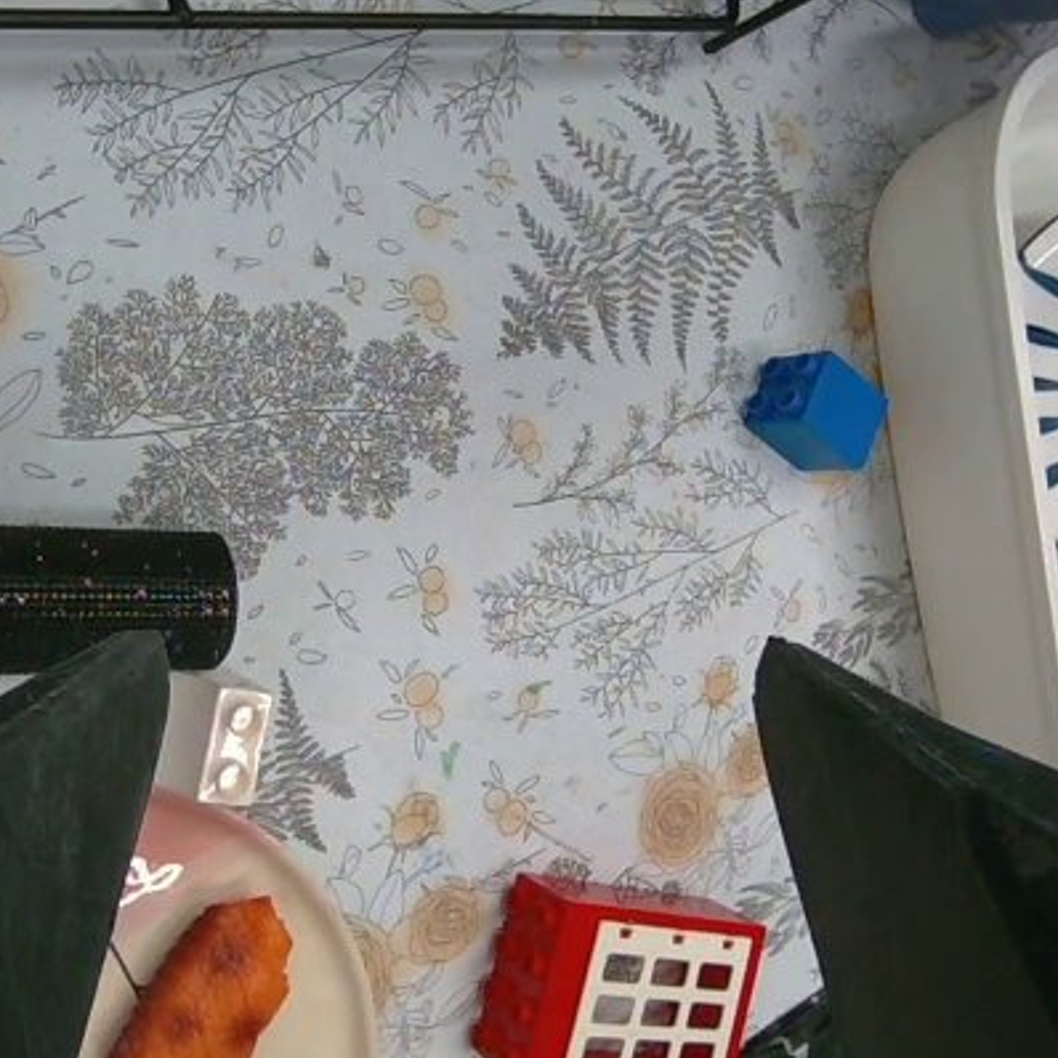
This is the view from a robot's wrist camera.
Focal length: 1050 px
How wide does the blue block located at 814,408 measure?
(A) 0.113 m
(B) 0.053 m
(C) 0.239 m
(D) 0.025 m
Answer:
B
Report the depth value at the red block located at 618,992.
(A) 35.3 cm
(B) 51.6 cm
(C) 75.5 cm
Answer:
A
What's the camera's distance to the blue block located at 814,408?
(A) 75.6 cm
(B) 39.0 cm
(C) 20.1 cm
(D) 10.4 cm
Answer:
B
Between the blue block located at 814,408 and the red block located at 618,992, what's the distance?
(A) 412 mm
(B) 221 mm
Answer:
B
